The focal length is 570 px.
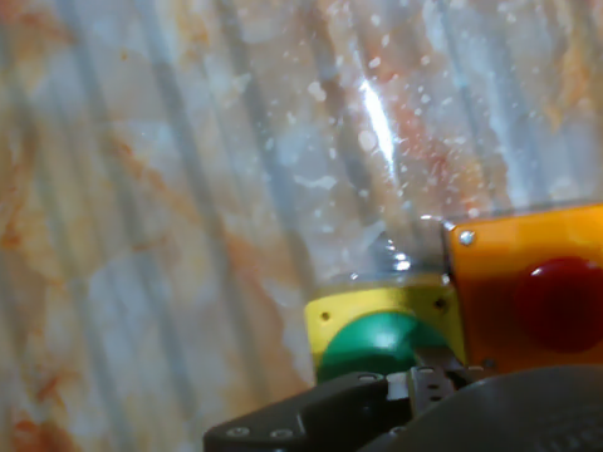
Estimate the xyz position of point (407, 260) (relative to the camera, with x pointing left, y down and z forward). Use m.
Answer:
(-0.060, 0.020, 0.317)

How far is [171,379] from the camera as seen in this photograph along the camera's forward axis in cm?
34.4

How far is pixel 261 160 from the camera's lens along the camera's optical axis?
32.7cm

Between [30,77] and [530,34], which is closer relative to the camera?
[530,34]

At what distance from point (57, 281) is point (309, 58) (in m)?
0.200

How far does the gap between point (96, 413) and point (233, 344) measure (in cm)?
9.5

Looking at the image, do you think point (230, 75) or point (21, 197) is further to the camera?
point (21, 197)

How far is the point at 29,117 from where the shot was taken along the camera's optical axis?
1.141 feet

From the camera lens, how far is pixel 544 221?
0.803 feet

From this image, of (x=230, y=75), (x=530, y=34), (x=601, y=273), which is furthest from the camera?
(x=230, y=75)

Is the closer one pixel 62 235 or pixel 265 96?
pixel 265 96

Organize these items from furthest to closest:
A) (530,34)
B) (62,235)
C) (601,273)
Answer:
1. (62,235)
2. (530,34)
3. (601,273)

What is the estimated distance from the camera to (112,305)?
0.347 meters

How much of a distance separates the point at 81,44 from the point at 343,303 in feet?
0.719

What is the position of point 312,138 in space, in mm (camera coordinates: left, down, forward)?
(-6, -49, 322)

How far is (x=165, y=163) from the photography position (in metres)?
0.336

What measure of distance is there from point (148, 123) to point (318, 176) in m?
0.104

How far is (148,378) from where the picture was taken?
34.6 centimetres

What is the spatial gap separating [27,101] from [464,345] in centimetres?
28.4

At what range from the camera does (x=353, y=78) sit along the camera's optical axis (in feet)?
1.037

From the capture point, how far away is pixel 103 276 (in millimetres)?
347

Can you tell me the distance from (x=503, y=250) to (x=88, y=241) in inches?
9.34

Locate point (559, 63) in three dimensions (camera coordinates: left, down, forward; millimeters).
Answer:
(-138, -87, 298)
